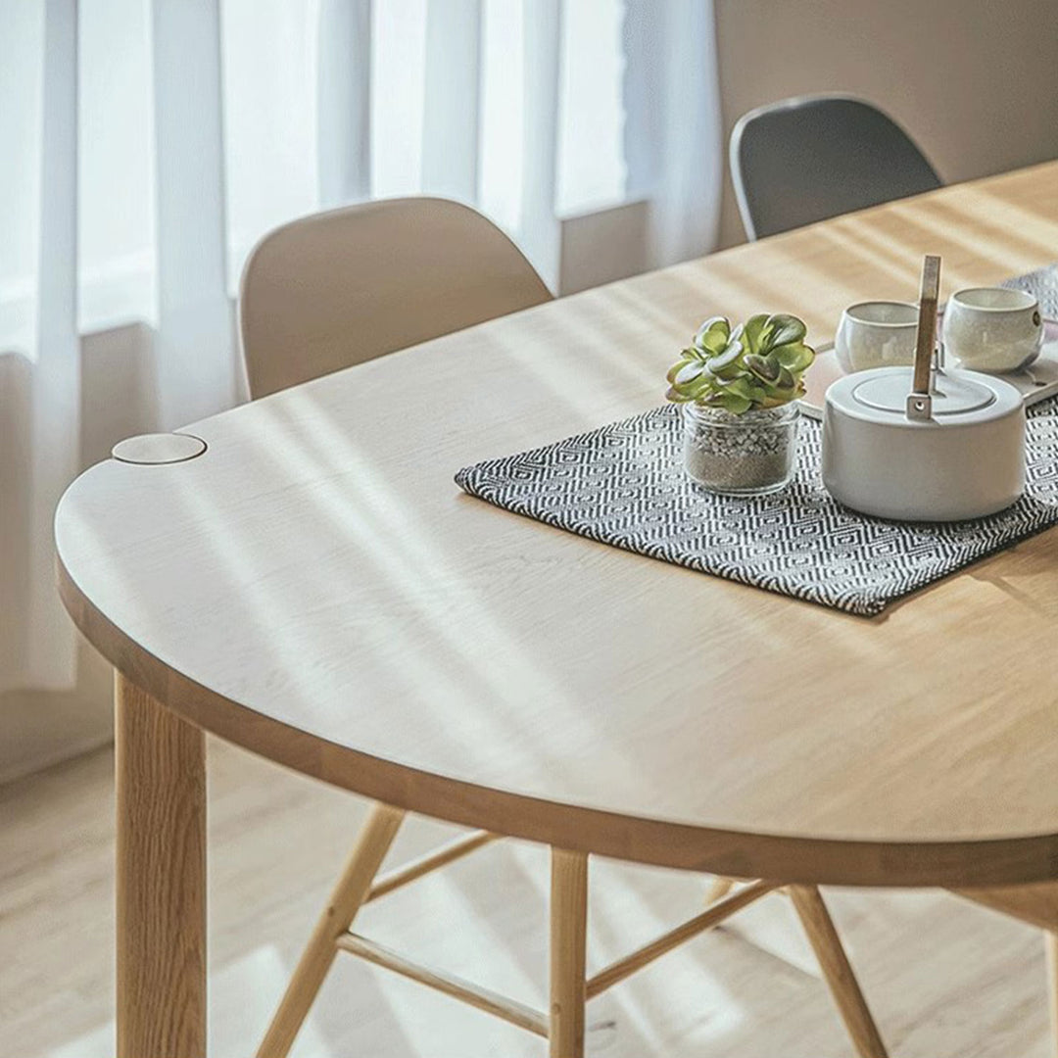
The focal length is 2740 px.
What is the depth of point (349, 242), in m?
2.891
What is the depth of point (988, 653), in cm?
196.4
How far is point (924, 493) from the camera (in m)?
2.138
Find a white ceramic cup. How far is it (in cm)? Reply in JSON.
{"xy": [992, 329], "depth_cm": 240.0}
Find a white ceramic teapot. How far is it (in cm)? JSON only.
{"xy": [924, 435], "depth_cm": 212.3}
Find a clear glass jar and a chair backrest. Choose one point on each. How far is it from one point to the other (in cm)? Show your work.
Clear glass jar: at (741, 449), depth ≈ 218.3 cm
Chair backrest: at (372, 287), depth ≈ 290.2 cm
Offset across the image ≈ 38.6 cm
Depth offset = 290.2 - 218.3 = 71.9 cm
Distance = sqrt(offset across the image^2 + depth offset^2) = sqrt(38.6^2 + 71.9^2) = 81.6 cm
